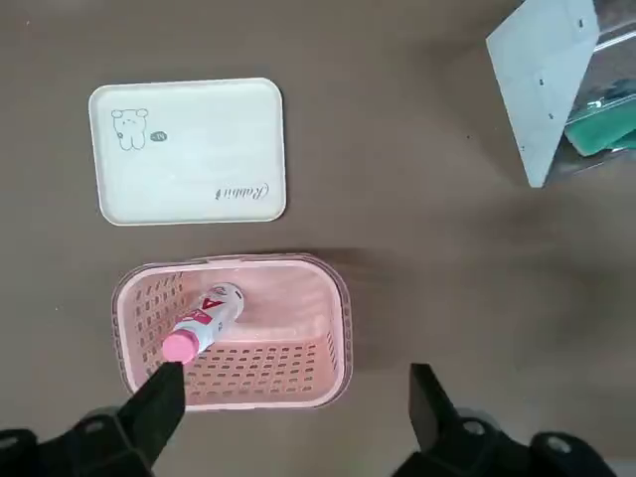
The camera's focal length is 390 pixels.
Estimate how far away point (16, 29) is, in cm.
60.1
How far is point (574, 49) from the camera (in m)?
0.409
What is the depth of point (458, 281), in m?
0.633
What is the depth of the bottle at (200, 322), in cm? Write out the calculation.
Actual size ≈ 5.1 cm
Endpoints: (189, 312), (217, 338)
Size in the image = sqrt((217 - 189)^2 + (338 - 312)^2) = 38 px
Distance from the camera = focal length * actual size / size in the image = 390 * 5.1 / 38 = 52.3 cm
